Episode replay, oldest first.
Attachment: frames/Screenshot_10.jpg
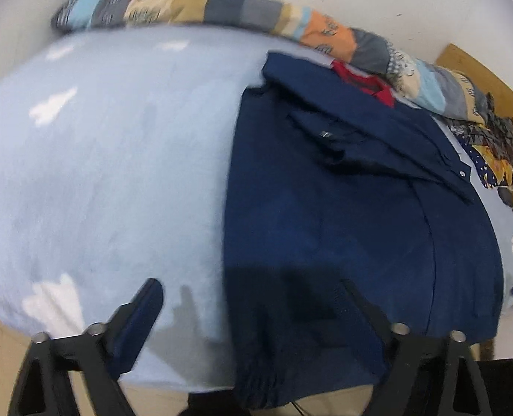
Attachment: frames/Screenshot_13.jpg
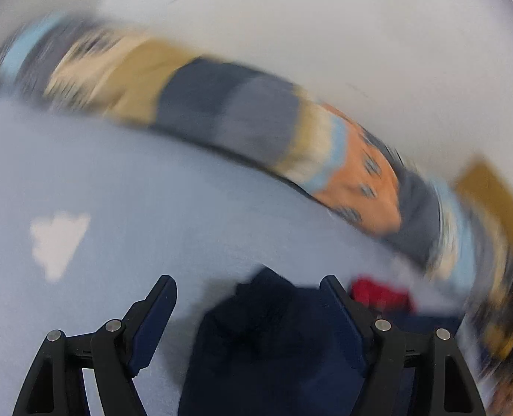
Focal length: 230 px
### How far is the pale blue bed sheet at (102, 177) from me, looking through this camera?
263 millimetres

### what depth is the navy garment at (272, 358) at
192 millimetres

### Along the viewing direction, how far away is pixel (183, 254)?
247 millimetres

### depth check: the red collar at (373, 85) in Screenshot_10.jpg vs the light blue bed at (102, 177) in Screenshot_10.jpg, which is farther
The red collar

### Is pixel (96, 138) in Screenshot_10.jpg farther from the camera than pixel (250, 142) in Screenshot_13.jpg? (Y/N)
N

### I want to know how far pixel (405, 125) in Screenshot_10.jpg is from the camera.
370 millimetres

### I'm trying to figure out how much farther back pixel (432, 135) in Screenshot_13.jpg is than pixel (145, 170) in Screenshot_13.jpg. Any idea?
482 millimetres

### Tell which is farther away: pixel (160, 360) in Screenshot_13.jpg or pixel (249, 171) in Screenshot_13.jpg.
Pixel (249, 171) in Screenshot_13.jpg

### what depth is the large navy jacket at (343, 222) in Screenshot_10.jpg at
192 millimetres

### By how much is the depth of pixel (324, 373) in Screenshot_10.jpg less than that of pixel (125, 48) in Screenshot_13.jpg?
161 millimetres

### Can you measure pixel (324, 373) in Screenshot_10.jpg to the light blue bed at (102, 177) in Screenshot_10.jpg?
246 millimetres

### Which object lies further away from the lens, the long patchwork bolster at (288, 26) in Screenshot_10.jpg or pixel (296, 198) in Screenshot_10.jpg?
The long patchwork bolster at (288, 26) in Screenshot_10.jpg

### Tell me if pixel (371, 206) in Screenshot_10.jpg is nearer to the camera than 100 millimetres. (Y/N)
N

